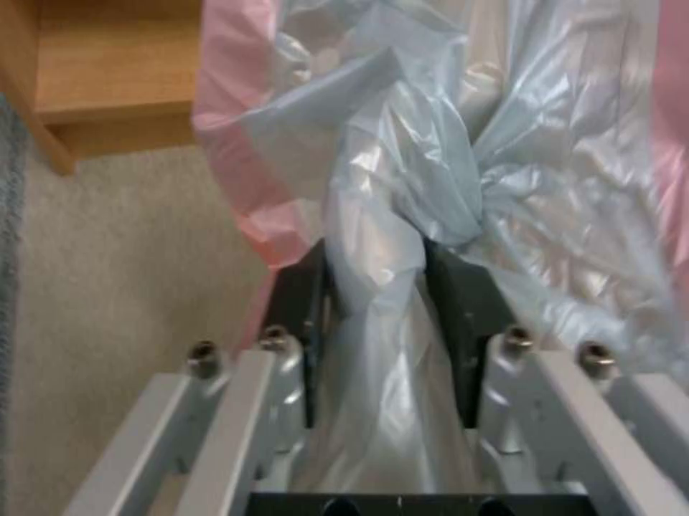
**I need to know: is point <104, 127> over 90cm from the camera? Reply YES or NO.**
NO

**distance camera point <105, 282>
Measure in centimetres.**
34.4cm

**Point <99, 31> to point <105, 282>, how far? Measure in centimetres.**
19.0cm

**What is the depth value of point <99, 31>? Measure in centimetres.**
35.3cm

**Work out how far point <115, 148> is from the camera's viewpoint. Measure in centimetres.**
37.8cm

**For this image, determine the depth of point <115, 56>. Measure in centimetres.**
34.7cm

